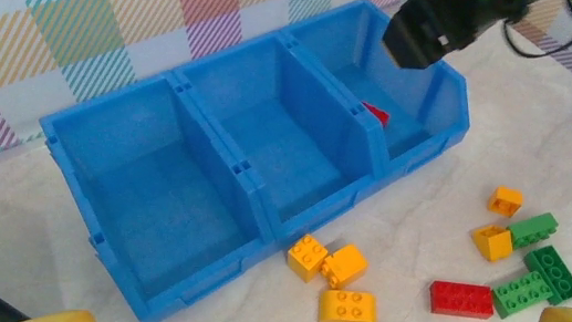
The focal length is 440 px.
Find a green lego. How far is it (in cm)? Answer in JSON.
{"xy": [543, 260], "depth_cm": 51.3}
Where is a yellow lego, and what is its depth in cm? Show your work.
Pixel: (344, 308)
Edge pixels: (320, 306), (375, 310)
Span in pixels = sqrt((375 - 320)^2 + (310 - 306)^2) = 55 px
Real span ≈ 5.9 cm
Distance from the camera = focal length * real span / span in pixels = 440 * 5.9 / 55 = 47.2 cm
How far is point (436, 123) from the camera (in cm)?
61.4
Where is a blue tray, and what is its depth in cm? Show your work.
Pixel: (204, 166)
Edge pixels: (217, 53), (314, 228)
Span in pixels = sqrt((314 - 217)^2 + (228 - 53)^2) = 200 px
Real span ≈ 24.5 cm
Distance from the camera = focal length * real span / span in pixels = 440 * 24.5 / 200 = 53.9 cm
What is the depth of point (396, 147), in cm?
61.8
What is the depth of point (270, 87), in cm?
63.0
